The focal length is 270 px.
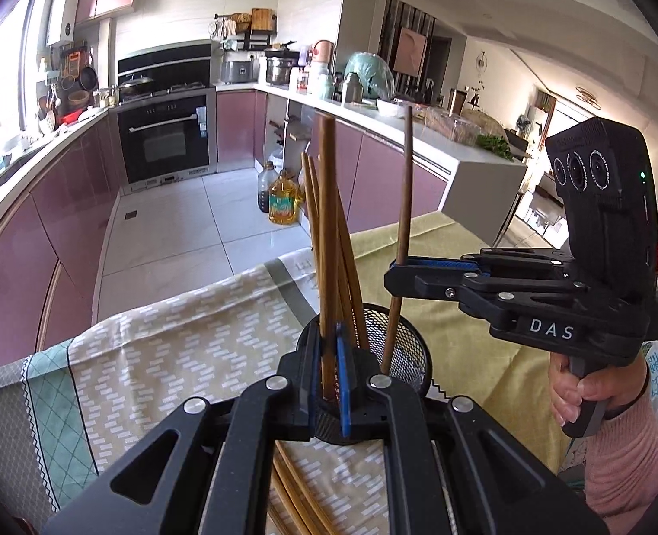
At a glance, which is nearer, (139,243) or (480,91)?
(139,243)

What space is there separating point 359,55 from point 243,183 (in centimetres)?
132.1

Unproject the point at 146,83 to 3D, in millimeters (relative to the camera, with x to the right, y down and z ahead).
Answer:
(-1466, -1470, 1363)

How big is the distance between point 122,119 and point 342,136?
67.92 inches

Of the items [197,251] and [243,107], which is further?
[243,107]

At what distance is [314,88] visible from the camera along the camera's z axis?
1.32 meters

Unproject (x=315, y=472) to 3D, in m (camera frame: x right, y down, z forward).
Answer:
(-0.010, 0.168, 0.171)

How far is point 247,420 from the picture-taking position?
0.200 feet

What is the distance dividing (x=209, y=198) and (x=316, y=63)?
1212mm

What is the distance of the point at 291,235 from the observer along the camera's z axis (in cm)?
159.0

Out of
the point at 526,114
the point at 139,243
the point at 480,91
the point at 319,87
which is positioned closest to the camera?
the point at 319,87

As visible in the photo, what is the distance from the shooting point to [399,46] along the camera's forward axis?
2.47 meters

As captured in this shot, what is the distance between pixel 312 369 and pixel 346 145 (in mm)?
1060

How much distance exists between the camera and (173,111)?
1526 mm

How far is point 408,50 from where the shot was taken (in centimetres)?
255.5

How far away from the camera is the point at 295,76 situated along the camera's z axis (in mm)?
1482

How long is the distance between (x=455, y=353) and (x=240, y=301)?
0.25 metres

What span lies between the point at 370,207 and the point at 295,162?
2.754ft

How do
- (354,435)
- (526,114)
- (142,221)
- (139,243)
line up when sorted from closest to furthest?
(354,435) → (139,243) → (142,221) → (526,114)

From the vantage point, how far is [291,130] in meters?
1.49

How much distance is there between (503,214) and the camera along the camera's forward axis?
37.75 inches

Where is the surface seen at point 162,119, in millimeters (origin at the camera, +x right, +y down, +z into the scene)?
(-1275, -1130, 1513)

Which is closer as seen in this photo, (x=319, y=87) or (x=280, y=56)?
(x=319, y=87)
